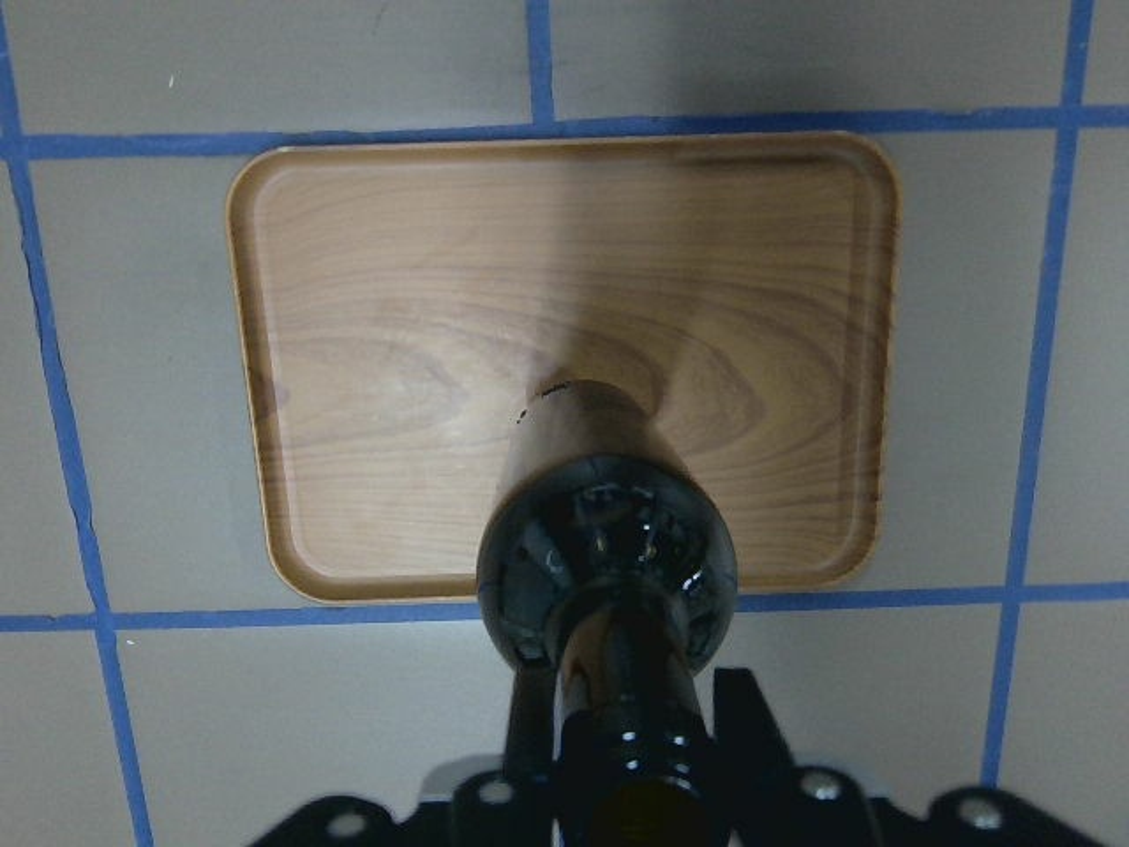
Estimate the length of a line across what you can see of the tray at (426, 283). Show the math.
Physical span ≈ 31.3 cm
Opposite edges: (248, 376), (886, 359)
Apparent span = √((886 - 248)² + (376 - 359)²) = 638 px
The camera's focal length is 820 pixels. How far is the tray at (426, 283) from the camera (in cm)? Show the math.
Distance from the camera = focal length · physical span / apparent span = 820 · 31.3 / 638 = 40.2 cm
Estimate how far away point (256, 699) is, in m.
0.45
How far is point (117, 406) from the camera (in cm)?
40.3
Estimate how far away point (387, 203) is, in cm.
37.9
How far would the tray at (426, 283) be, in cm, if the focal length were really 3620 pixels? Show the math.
Distance from the camera = focal length · physical span / apparent span = 3620 · 31.3 / 638 = 177.6 cm
